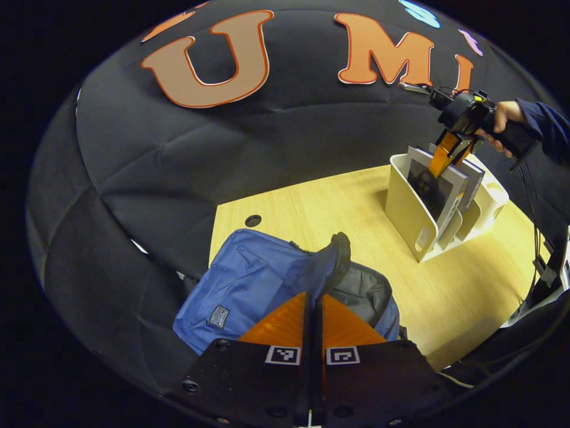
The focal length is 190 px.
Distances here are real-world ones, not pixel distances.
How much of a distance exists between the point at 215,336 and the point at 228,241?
23.6cm

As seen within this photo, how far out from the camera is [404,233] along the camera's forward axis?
44.5 cm

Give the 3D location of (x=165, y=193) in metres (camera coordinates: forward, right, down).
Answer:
(0.559, -0.415, -0.080)

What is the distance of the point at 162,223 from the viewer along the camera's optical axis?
597 mm

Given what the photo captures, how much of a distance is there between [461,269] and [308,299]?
489 millimetres

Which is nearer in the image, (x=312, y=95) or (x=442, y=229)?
(x=442, y=229)

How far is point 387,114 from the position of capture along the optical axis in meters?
0.50

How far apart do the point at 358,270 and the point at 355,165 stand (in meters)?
0.51

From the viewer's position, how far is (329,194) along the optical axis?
0.66 m

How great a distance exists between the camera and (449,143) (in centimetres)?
20.6

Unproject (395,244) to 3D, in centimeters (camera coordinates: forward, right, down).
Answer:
(44.7, 29.9, 9.3)

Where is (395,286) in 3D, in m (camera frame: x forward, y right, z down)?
(0.353, 0.250, 0.192)

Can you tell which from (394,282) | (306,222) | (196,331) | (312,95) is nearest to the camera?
(196,331)

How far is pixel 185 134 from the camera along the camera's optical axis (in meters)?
0.45

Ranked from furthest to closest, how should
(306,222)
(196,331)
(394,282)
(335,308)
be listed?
(306,222), (394,282), (196,331), (335,308)

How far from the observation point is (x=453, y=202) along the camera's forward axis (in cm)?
26.8

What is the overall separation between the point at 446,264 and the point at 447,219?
152 millimetres

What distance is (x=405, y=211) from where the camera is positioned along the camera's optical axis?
41.5 cm

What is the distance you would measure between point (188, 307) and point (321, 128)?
63.9 cm

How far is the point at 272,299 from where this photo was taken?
0.32m

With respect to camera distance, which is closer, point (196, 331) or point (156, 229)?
point (196, 331)

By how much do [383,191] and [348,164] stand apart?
0.18m

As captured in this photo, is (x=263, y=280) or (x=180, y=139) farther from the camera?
(x=180, y=139)
